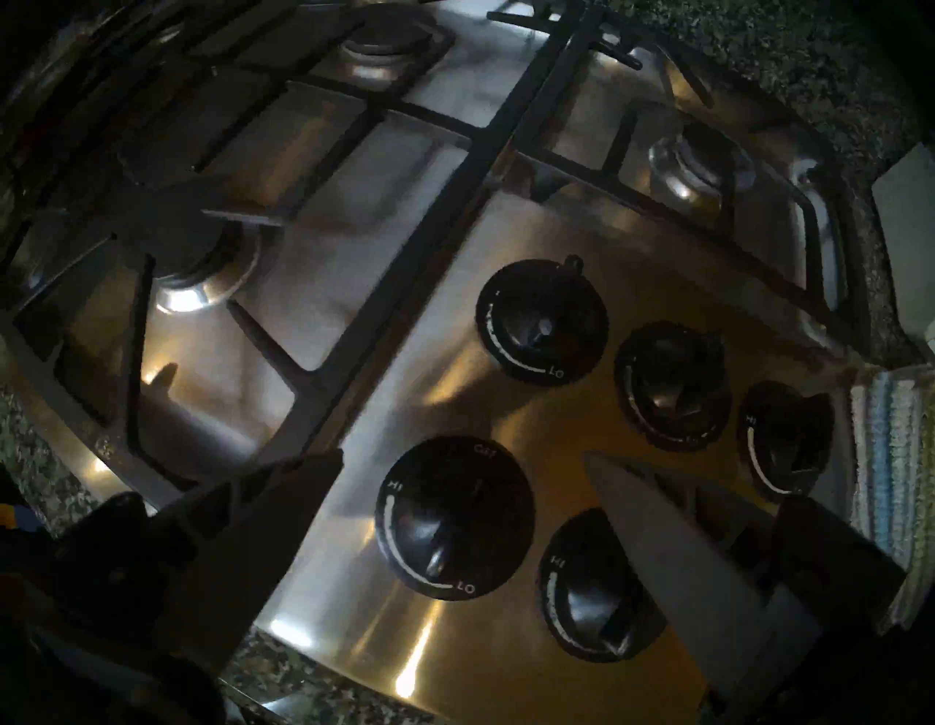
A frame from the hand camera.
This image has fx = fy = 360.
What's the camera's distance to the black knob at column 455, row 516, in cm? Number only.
13.8
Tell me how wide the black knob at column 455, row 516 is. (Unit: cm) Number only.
6.8
